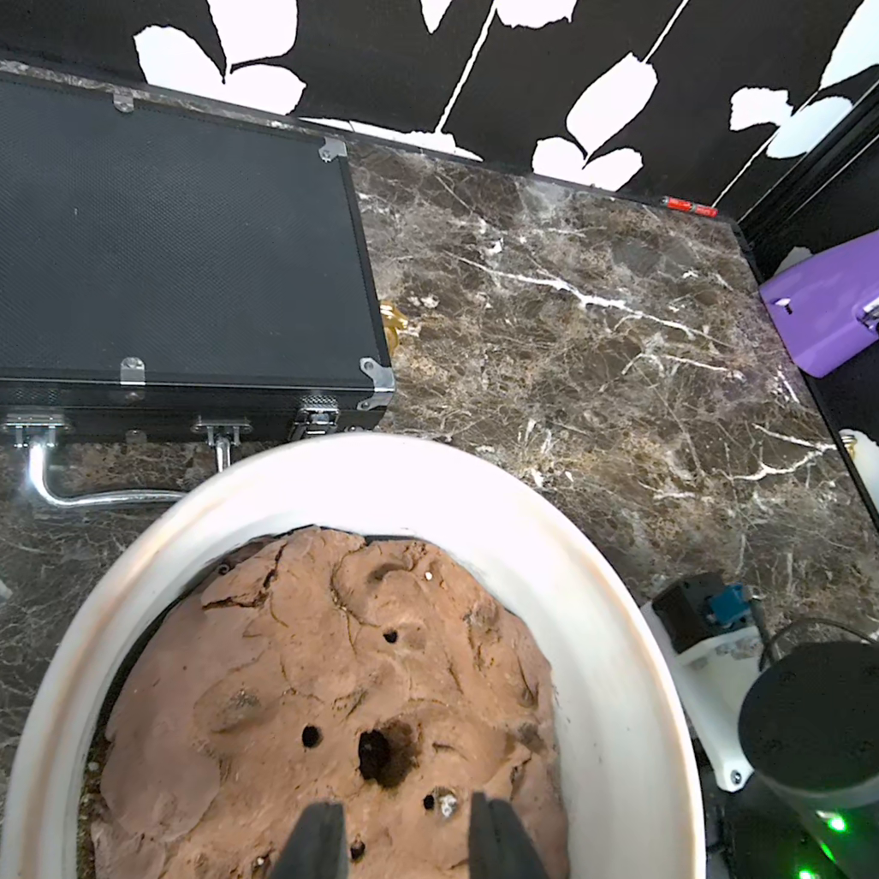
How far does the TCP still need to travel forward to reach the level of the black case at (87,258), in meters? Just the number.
0.273
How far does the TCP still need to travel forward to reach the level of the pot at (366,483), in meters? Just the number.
0.136
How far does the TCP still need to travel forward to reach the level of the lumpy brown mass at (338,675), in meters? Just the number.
0.102
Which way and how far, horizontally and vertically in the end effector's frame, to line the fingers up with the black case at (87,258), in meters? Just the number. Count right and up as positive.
-0.173, 0.055
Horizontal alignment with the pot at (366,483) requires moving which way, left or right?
left
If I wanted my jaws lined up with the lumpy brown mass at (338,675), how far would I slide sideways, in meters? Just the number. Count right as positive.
-0.025
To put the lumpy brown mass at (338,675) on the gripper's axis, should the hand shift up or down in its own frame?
down
